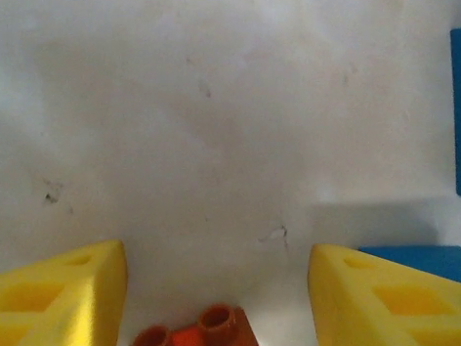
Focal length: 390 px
- Which direction should a lid resting on the blue lego at pixel (451, 262) be shifted in the image to cover the orange lego at pixel (222, 328) instead, left or right?
- Left.
- Between saying the blue lego at pixel (451, 262) is on the photo's right and saying it is on the photo's left, which is the mistake, the first or the second?
- The second.
